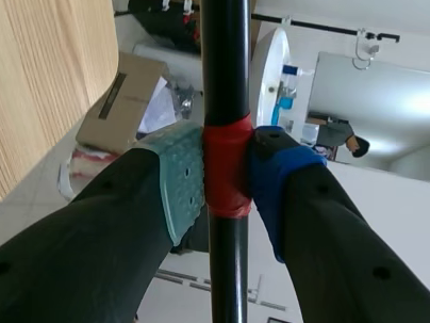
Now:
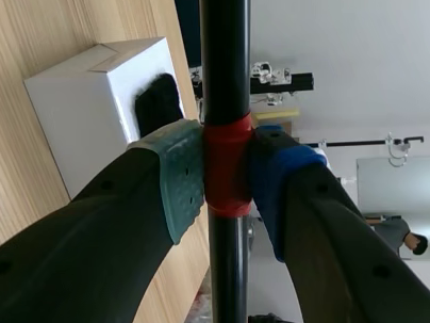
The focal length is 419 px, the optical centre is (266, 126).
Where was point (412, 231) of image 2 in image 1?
[355, 135]
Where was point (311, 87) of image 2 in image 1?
out of view
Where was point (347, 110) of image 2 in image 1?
out of view
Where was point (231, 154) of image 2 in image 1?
moved
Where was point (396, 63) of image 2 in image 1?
out of view
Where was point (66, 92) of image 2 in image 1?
out of view
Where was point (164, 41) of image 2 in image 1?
out of view
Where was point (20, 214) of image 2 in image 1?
out of view
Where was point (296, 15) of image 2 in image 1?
out of view
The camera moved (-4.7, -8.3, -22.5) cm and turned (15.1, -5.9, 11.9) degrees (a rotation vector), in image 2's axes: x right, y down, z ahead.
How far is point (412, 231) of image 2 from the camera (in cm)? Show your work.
Same point in image 1: (355, 135)
Lens distortion: small
Without the rotation = (355, 135) rotated by (-15.1, 5.9, -11.9) degrees = (417, 225)
Parallax in y = 225 - 231 = -6 px, too small to triangulate
Depth ≈ 241.7 cm
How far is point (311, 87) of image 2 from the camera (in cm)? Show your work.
Same point in image 1: out of view, so can't triangulate
Depth ≈ 191.1 cm
